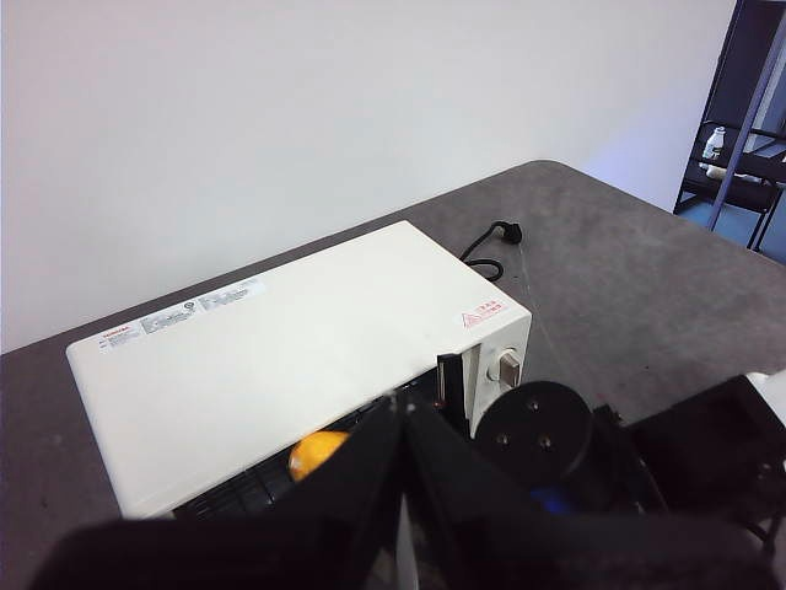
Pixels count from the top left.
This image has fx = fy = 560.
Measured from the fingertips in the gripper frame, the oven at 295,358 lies 9.0 cm left, 14.0 cm down and 31.0 cm forward.
